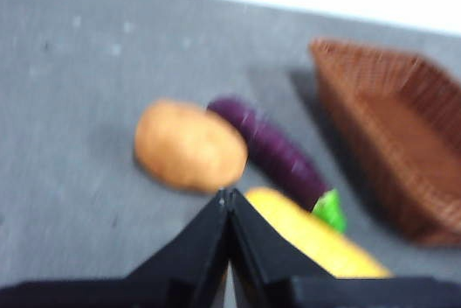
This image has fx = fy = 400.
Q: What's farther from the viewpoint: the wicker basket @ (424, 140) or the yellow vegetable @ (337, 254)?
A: wicker basket
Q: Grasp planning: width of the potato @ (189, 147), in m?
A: 0.091
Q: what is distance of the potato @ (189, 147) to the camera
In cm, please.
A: 29.2
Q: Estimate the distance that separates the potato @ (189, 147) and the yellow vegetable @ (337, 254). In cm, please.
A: 12.3
